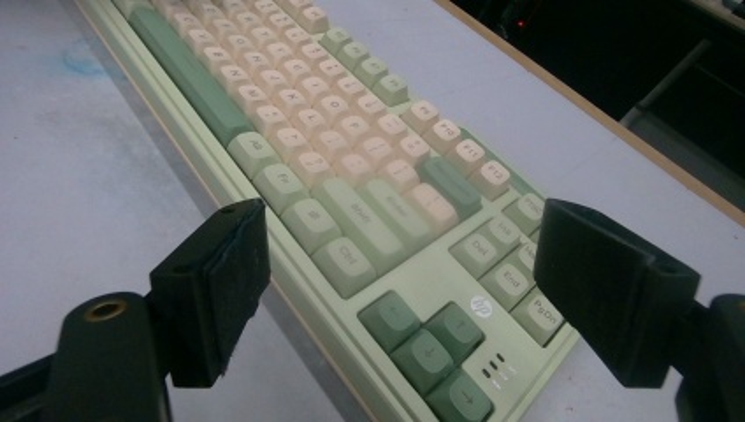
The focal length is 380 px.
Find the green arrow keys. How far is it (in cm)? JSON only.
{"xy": [426, 338], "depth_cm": 14.1}
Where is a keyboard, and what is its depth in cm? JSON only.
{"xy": [352, 176], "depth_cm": 18.5}
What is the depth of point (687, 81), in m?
1.279
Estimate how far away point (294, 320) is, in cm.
16.0
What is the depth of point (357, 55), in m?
0.248
